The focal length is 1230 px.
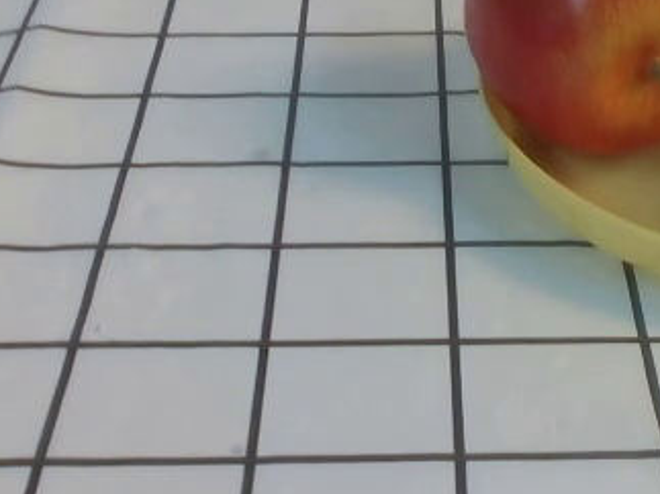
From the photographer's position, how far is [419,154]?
1.256 ft

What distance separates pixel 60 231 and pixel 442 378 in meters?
0.126

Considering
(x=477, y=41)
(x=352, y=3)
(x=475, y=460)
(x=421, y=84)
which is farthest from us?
(x=352, y=3)

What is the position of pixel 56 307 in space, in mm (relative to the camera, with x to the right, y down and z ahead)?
(-73, 16, 336)

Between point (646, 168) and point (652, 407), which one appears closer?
point (652, 407)

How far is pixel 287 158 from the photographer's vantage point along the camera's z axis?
38.5 centimetres

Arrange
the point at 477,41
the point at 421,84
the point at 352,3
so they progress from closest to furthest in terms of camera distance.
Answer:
the point at 477,41 < the point at 421,84 < the point at 352,3

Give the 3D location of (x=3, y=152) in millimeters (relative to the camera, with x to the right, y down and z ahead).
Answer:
(-101, -29, 397)

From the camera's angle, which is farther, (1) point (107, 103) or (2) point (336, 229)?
(1) point (107, 103)

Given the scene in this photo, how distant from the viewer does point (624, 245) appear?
32.2 centimetres

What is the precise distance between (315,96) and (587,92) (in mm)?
110

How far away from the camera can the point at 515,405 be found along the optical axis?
11.60 inches

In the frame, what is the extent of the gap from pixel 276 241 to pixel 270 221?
1.0 centimetres

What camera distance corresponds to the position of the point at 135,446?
0.293 m

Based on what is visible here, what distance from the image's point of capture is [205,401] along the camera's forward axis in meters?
0.303

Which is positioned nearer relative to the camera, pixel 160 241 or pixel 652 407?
pixel 652 407

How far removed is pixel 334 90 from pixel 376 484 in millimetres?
174

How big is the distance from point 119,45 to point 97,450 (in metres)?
0.194

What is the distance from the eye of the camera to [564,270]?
0.334 meters

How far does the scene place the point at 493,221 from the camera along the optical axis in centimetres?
35.3

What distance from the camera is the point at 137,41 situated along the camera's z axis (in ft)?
1.469

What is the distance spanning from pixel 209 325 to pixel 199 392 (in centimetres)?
2.5

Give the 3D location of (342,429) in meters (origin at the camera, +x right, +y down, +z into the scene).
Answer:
(0.003, 0.044, 0.292)
